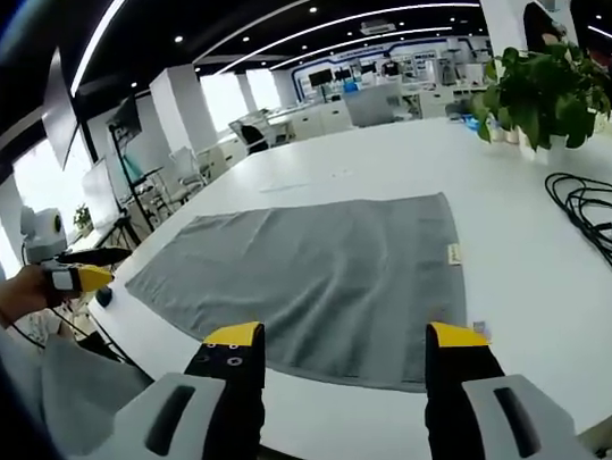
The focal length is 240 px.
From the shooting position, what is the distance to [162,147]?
4.333m

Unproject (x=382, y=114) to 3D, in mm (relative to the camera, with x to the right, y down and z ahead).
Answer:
(777, -1228, 2228)

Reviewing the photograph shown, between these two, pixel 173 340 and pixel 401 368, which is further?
pixel 173 340

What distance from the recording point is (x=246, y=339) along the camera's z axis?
0.092 meters

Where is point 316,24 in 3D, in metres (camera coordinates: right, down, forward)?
(0.032, -4.610, 3.929)

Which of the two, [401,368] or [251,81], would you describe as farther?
[251,81]

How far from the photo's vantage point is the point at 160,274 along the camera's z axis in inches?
19.32

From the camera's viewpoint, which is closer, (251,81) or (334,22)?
(334,22)

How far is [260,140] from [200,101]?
278.7 centimetres

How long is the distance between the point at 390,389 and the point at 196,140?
491.6 cm

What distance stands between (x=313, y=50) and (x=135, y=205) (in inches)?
242.44

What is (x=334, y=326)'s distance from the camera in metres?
0.254

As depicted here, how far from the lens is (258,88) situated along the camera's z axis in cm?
580.5

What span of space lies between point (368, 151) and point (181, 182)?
305.9 centimetres

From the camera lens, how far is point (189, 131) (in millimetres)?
3934

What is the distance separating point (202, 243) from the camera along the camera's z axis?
546 mm

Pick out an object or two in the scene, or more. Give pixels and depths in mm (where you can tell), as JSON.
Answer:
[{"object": "small tag", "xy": [454, 253], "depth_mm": 273}, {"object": "plant", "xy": [543, 97]}, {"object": "towel", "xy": [316, 284], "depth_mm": 317}]

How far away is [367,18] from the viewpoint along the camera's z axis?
13.493 feet
